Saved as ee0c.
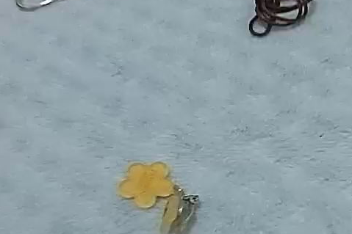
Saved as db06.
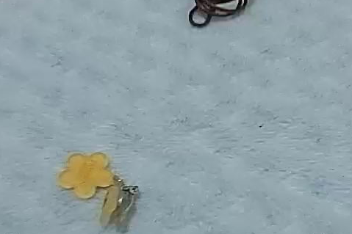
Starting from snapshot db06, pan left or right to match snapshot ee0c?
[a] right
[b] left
[b] left
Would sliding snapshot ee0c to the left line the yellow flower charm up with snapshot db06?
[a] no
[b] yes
[b] yes
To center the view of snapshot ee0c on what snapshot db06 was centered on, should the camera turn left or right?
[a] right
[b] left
[a] right
